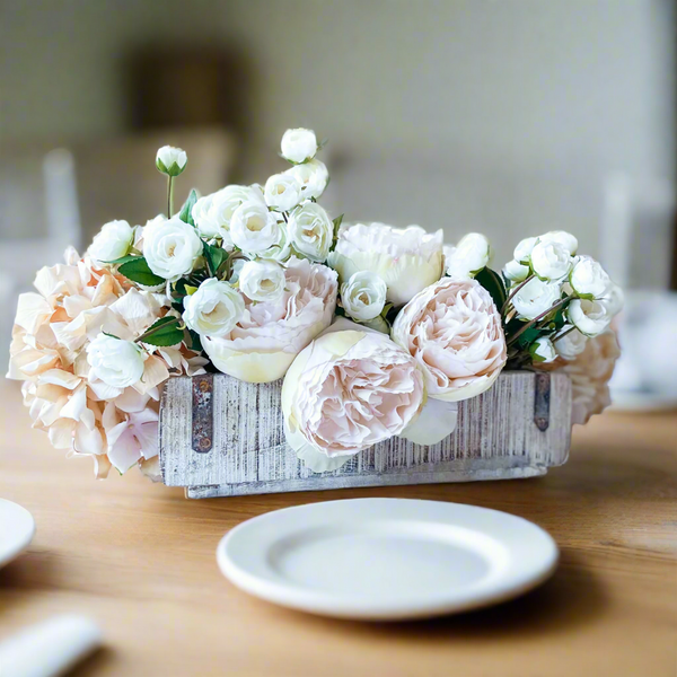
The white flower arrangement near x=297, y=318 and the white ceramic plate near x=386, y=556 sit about 18 cm from each other.
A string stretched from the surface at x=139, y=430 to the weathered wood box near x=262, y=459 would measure 9 cm.
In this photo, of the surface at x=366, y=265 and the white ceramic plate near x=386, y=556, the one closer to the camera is the white ceramic plate near x=386, y=556.
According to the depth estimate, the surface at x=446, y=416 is 85 cm from the camera.
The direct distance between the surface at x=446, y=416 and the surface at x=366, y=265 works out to 13 cm.
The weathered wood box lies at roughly 86 cm from the camera.
